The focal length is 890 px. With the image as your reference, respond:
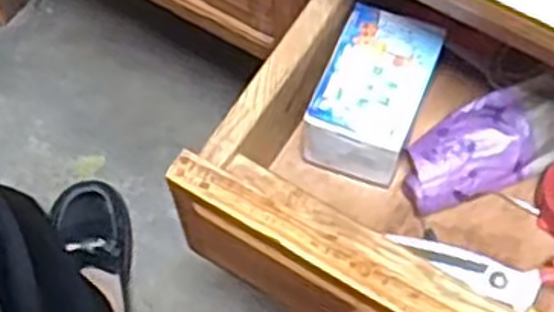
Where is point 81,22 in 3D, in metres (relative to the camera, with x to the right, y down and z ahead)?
(-0.239, -0.163, 1.088)

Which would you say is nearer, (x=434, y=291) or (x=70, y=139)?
(x=434, y=291)

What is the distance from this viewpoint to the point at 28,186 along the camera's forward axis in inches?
38.89

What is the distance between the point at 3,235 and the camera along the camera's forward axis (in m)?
0.50

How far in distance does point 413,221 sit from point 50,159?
20.57 inches

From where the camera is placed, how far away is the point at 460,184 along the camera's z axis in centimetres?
60.3

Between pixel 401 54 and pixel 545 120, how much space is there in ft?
0.35

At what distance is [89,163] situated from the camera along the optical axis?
99.2 cm

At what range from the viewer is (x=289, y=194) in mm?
534

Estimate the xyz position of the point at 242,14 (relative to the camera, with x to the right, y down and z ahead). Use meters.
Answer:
(-0.027, -0.113, 0.712)

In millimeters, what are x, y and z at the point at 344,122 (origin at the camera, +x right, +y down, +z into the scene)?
(44, -22, 577)

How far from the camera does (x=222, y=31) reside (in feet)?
2.45

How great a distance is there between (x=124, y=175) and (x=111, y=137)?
48 mm

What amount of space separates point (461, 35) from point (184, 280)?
1.381 ft

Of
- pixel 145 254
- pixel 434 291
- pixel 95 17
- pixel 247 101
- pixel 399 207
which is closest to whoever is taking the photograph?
pixel 434 291

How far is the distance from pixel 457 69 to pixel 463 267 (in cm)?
16.1

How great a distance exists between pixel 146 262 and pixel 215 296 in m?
0.08

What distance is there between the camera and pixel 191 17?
29.54 inches

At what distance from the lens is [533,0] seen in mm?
488

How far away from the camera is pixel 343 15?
1.995 feet

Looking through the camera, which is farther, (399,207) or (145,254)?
(145,254)

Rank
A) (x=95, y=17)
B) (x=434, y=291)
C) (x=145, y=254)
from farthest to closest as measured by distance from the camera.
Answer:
(x=95, y=17) → (x=145, y=254) → (x=434, y=291)
